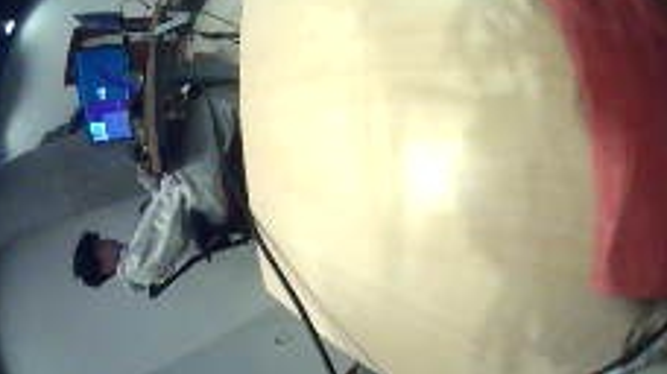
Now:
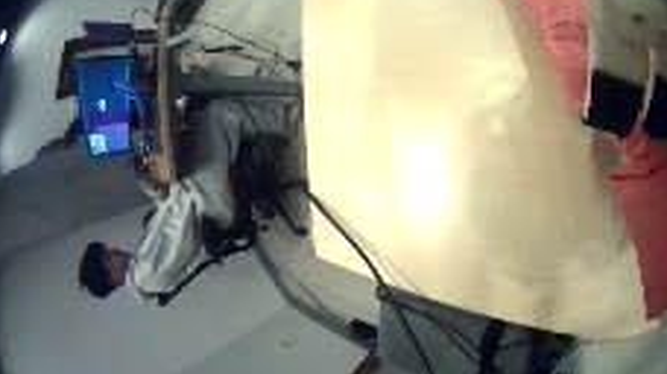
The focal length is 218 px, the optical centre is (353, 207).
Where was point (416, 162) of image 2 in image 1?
[372, 199]
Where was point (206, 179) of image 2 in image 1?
[197, 172]
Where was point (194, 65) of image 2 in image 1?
[198, 53]
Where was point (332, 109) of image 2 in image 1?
[265, 103]
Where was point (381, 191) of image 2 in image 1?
[324, 235]
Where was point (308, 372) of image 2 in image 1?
[298, 372]
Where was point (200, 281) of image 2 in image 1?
[197, 272]
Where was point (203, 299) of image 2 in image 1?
[199, 290]
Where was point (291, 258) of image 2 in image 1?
hidden
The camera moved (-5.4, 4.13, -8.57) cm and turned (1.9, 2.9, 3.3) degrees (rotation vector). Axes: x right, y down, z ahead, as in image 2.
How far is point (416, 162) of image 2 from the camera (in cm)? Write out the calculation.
Same point in image 1: (372, 199)
Lens distortion: small
Without the rotation = (372, 199) rotated by (-1.9, -2.9, -3.3) degrees = (361, 205)
Parallax in x = 361 - 416 = -55 px
Pixels from centre = 361 - 353 = 8 px
Depth = (focal length · move right - pixels from centre · move ahead) / parallax = (218 · (-5.4) - 8 · (-8.57)) / (-55) = (-1177.2 - (-68.56)) / (-55) = -1108.64 / (-55) = 20.2 cm
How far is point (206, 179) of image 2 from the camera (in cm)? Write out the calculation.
Same point in image 1: (197, 172)
Lens distortion: too large to triangulate
Estimated depth ≈ 83.8 cm
